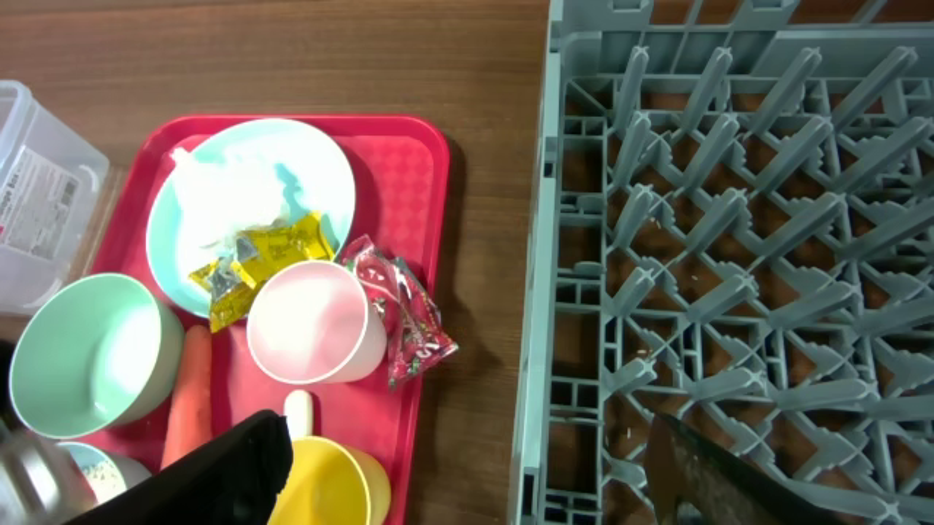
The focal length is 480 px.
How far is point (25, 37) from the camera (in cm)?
54.7
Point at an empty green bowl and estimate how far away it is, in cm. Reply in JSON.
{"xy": [88, 358], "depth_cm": 38.1}
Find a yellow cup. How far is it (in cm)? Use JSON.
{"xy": [343, 481], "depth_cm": 32.0}
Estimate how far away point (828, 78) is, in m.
0.376
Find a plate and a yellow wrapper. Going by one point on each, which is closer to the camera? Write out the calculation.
Plate: at (324, 169), depth ≈ 41.9 cm
Yellow wrapper: at (263, 255), depth ≈ 33.7 cm
Compare the depths: 33.7 < 41.9
Answer: yellow wrapper
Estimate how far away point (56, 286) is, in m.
0.411
